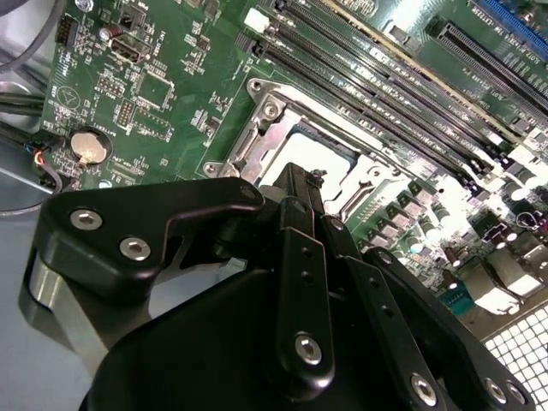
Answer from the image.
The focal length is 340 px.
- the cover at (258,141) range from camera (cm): 18.4
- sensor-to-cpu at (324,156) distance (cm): 18.6
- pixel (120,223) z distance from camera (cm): 7.5
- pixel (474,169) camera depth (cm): 18.5
